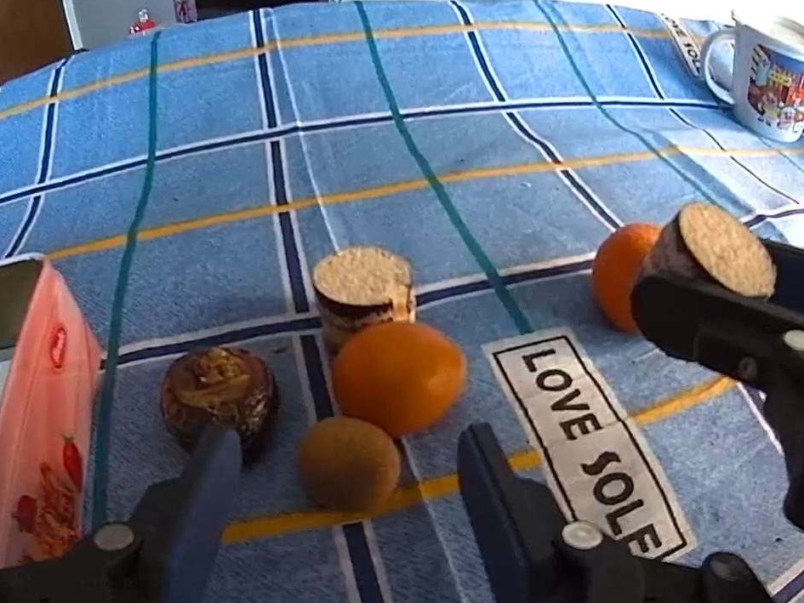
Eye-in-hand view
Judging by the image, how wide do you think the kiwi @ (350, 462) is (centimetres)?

2.7 centimetres

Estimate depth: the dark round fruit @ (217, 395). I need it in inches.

5.8 inches

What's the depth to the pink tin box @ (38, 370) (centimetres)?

13.5 centimetres

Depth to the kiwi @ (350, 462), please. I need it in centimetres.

12.8 centimetres

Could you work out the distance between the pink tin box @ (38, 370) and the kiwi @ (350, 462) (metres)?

0.095 metres

